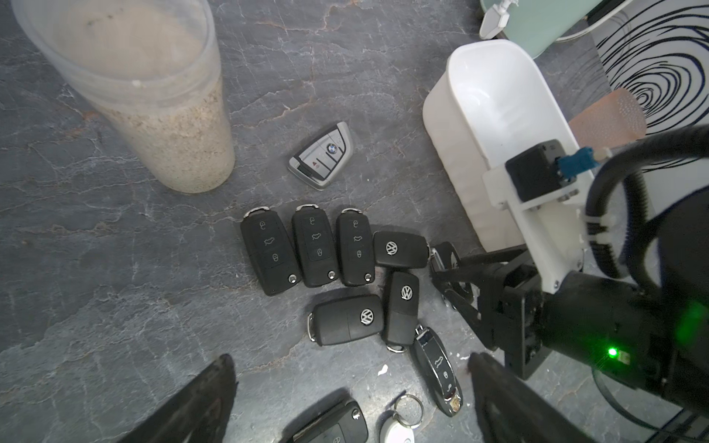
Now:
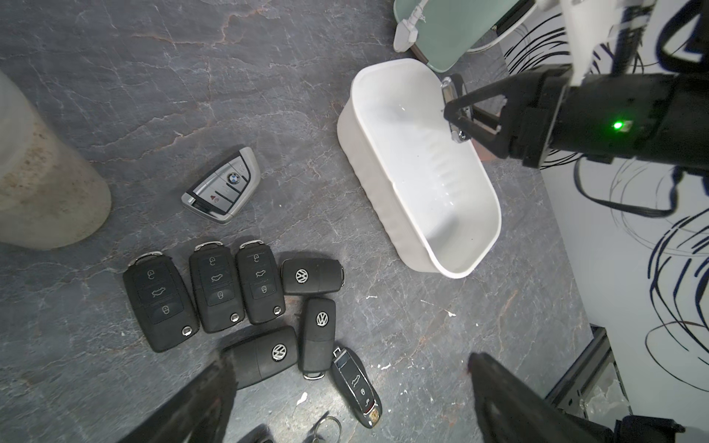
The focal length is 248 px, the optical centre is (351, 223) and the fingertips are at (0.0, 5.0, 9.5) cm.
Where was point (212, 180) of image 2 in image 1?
[314, 148]
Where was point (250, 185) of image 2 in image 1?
[345, 157]
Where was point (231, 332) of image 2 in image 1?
[323, 291]
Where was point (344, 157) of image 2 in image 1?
[428, 139]
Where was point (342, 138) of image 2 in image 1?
[427, 120]
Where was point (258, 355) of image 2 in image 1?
[348, 315]
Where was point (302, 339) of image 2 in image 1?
[388, 310]
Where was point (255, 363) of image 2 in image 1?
[345, 322]
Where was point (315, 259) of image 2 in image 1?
[403, 233]
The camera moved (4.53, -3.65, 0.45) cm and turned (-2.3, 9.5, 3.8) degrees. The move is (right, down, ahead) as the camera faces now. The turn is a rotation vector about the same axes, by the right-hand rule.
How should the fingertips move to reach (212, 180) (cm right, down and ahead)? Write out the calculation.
Same point in image 1: (314, 148)
Lens distortion: small
With the camera's turn undone = (314, 148) rotated by (2.3, -9.5, -3.8) degrees = (264, 138)
Disparity in x = 264 - 212 = 52 px
Pixels from centre = 264 - 351 = -87 px
Depth = (focal length × move right - pixels from centre × move ahead) / disparity = (248 × 4.53 - (-87) × 0.45) / 52 = (1123.44 - (-39.15)) / 52 = 1162.59 / 52 = 22.4 cm
Right of the camera ≈ -12.6 cm
Down from the camera ≈ -3.7 cm
Offset = (right, down, depth) - fingertips = (-12.6, -3.7, 22.4) - (0.0, 5.0, 9.5) = (-12.6, -8.7, 12.9) cm
Between the fingers? no
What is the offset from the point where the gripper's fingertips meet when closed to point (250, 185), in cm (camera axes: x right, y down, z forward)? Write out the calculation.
Same point in image 1: (345, 157)
Lens distortion: small
With the camera's turn undone = (345, 157) rotated by (2.3, -9.5, -3.8) degrees = (298, 147)
Disparity in x = 298 - 250 = 48 px
Pixels from centre = 298 - 351 = -53 px
Depth = (focal length × move right - pixels from centre × move ahead) / disparity = (248 × 4.53 - (-53) × 0.45) / 48 = (1123.44 - (-23.85)) / 48 = 1147.29 / 48 = 23.9 cm
Right of the camera ≈ -9.7 cm
Down from the camera ≈ -3.4 cm
Offset = (right, down, depth) - fingertips = (-9.7, -3.4, 23.9) - (0.0, 5.0, 9.5) = (-9.7, -8.4, 14.4) cm
Between the fingers? no
